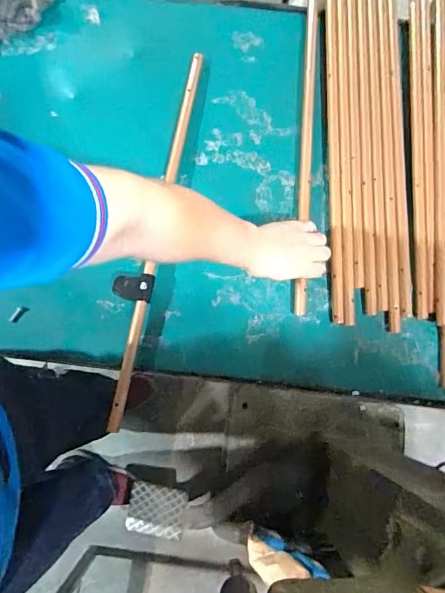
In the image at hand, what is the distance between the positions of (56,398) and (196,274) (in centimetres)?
59.5

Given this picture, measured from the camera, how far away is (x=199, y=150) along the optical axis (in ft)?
2.262

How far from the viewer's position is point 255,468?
47.83 inches

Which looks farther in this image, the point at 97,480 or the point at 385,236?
the point at 97,480

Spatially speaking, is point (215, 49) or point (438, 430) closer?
point (215, 49)

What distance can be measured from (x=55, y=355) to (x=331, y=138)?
55.0 cm

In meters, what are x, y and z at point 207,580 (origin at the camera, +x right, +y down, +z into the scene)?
(-0.045, 0.853, 1.289)

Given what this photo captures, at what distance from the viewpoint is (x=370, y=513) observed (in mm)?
1098

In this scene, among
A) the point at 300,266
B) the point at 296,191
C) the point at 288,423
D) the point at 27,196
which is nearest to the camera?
the point at 27,196

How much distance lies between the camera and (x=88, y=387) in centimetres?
110.9

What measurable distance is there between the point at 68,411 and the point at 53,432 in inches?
2.71

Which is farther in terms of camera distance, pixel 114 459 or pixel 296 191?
pixel 114 459

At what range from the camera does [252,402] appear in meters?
1.333

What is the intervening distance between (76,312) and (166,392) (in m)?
0.812

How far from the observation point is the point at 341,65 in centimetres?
71.6

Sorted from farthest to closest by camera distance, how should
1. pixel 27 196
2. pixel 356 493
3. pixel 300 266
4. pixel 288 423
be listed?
pixel 288 423
pixel 356 493
pixel 300 266
pixel 27 196

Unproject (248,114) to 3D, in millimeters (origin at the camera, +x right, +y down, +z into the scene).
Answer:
(43, -299, 705)

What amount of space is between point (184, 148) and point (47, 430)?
2.328 ft

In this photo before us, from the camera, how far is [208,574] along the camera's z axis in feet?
4.249

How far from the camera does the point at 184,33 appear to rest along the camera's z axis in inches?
28.15

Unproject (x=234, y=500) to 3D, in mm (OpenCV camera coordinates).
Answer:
(34, 565, 1186)

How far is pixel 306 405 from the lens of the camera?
1284mm

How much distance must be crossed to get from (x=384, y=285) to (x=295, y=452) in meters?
0.731
